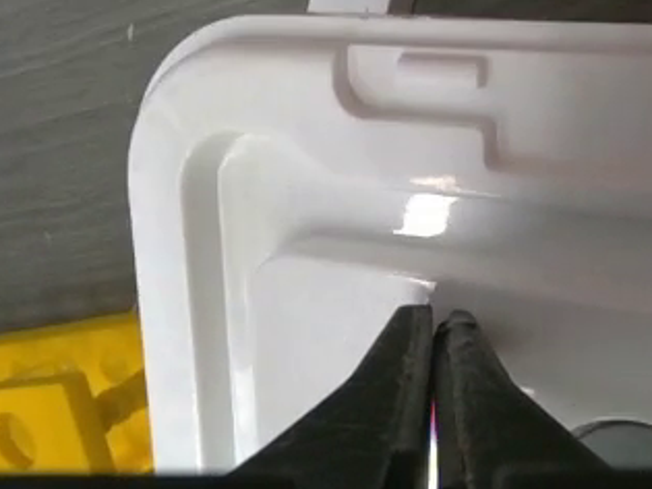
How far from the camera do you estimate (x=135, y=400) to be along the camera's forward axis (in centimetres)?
33.6

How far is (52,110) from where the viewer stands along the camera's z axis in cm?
41.2

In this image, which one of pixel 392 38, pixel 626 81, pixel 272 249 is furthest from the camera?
pixel 272 249

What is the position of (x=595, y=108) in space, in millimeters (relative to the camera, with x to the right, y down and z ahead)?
(40, -20, 127)

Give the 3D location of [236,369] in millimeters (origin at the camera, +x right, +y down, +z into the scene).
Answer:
(-16, 24, 176)

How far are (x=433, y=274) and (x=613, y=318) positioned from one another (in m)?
0.030

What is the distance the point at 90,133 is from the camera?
15.85 inches

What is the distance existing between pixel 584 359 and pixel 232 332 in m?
0.070

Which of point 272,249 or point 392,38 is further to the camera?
point 272,249

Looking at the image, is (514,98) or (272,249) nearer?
(514,98)

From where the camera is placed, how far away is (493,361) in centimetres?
11.2

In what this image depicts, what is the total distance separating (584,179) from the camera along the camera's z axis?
12.9cm

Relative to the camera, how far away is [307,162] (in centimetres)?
15.7

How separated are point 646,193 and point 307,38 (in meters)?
0.063

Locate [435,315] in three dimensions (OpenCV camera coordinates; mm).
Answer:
(18, 11, 143)

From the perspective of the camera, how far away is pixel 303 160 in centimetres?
15.7

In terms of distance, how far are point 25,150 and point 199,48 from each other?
0.941 feet

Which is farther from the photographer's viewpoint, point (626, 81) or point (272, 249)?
point (272, 249)

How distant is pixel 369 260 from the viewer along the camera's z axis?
152 millimetres

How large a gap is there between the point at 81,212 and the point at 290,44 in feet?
0.932

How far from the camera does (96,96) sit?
395 mm

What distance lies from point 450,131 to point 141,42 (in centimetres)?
26.1

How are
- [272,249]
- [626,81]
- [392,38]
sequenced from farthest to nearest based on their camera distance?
[272,249] → [392,38] → [626,81]
